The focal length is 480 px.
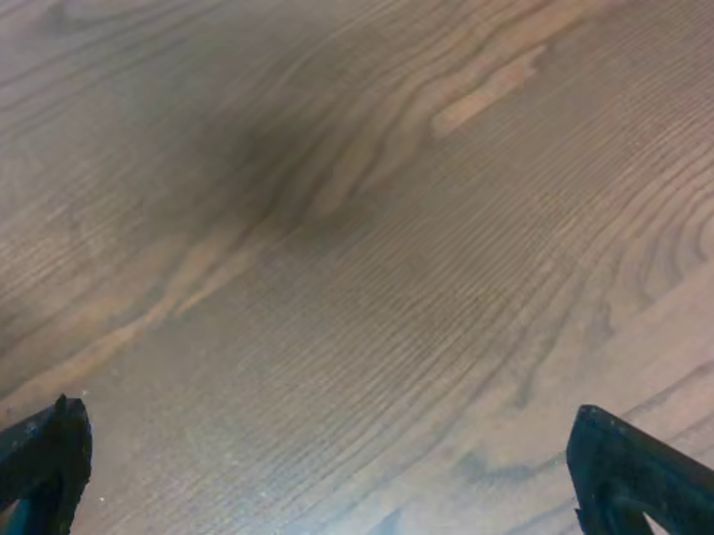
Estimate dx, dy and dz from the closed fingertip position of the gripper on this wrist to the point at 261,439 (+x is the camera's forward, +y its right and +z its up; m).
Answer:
(0.207, -0.055, -0.074)

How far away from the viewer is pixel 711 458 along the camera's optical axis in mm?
310

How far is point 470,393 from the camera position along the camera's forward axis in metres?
0.314

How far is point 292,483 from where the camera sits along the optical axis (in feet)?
0.968

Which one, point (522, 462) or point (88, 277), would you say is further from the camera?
point (88, 277)

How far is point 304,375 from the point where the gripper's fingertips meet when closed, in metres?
0.223

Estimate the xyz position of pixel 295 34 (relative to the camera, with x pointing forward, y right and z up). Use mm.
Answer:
(384, -50, 187)

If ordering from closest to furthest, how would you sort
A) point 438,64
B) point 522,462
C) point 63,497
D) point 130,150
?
point 63,497, point 522,462, point 130,150, point 438,64

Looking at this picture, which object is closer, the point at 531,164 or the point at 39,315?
the point at 39,315

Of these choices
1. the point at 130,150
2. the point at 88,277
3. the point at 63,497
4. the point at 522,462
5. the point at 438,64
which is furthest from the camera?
the point at 438,64

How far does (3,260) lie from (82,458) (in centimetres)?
31.0

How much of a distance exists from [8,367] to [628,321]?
415 millimetres

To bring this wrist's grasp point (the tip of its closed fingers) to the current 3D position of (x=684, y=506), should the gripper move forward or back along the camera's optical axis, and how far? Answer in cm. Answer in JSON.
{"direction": "back", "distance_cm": 2.6}

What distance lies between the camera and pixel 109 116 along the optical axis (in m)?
0.358

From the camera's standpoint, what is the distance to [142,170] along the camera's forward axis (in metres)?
0.348

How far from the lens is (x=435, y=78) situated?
37.6 centimetres

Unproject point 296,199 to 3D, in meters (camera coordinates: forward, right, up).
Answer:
(0.345, -0.044, 0.049)

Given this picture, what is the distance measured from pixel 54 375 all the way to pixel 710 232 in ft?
1.508

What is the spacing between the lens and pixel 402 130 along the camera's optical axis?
36.3cm

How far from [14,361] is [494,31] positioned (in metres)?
0.430

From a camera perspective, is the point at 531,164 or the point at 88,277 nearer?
the point at 88,277

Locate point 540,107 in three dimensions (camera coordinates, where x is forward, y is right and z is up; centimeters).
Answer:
(37.2, 13.9, 12.1)

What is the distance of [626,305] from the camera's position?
33.4 centimetres

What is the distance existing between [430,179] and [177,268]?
191 mm

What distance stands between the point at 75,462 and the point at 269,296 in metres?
0.239

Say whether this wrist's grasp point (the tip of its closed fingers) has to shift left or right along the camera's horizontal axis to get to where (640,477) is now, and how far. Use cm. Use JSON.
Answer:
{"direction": "right", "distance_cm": 5.0}

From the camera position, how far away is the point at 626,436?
0.268 feet
